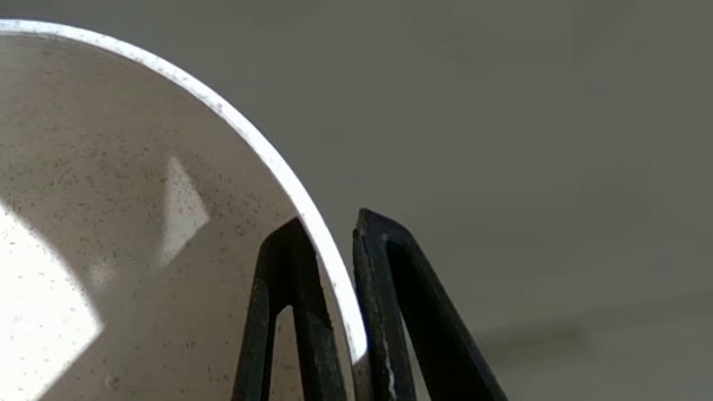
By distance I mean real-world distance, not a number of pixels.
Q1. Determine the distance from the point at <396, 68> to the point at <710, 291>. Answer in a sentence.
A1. Taking depth into account, the point at <396, 68> and the point at <710, 291> are 150 mm apart.

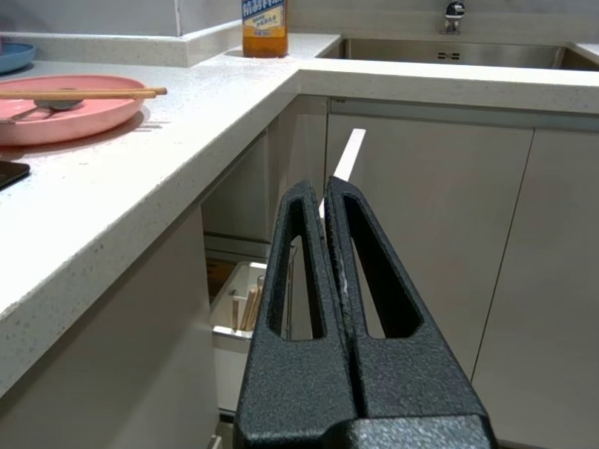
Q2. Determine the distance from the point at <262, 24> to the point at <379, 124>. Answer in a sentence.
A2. Taking depth into account, the point at <262, 24> and the point at <379, 124> are 255 mm apart.

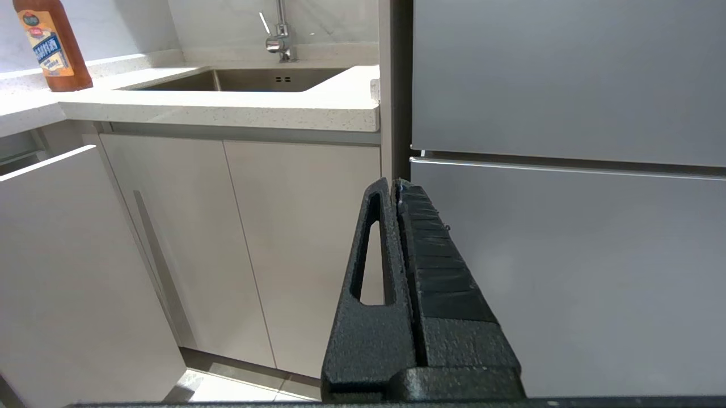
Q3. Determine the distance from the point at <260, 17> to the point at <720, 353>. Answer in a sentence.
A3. Taking depth into account, the point at <260, 17> and the point at <720, 353> are 1295 mm apart.

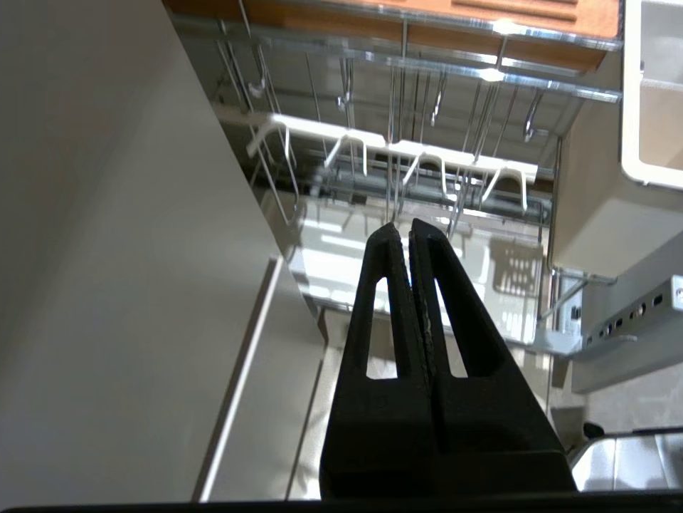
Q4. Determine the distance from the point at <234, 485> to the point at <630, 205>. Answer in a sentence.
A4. Taking depth into account, the point at <234, 485> and the point at <630, 205> are 374 mm apart.

